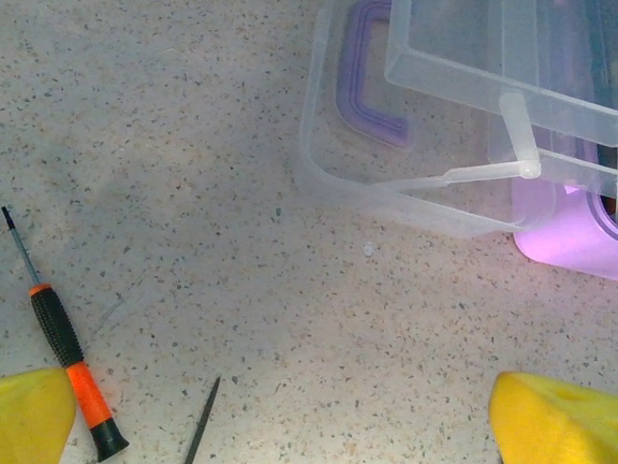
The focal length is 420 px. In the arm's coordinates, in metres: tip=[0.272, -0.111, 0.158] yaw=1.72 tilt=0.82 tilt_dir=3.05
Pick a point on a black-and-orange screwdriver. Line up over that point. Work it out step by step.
Black-and-orange screwdriver: pixel (65, 343)
Going straight down, the gripper lands at: (217, 384)
Offset right in the picture ~ -0.079 m
Offset up in the picture ~ 0.020 m
Picture right, in the arm's axes = (cos(yaw), sin(yaw)) = (cos(1.72), sin(1.72)) = (-0.149, 0.989)
Picture up, in the arm's axes = (-sin(yaw), cos(yaw)) = (-0.989, -0.149)
Move = offset right * picture right + offset up * picture up = -0.079 * (-0.149, 0.989) + 0.020 * (-0.989, -0.149) = (-0.008, -0.081) m
New position = tip + move = (0.272, -0.111) + (-0.008, -0.081) = (0.264, -0.192) m
Length of the move = sqrt((-0.008)**2 + (-0.081)**2) = 0.081 m
Lined up already (within 0.02 m)? 0.081 >= 0.02, so no
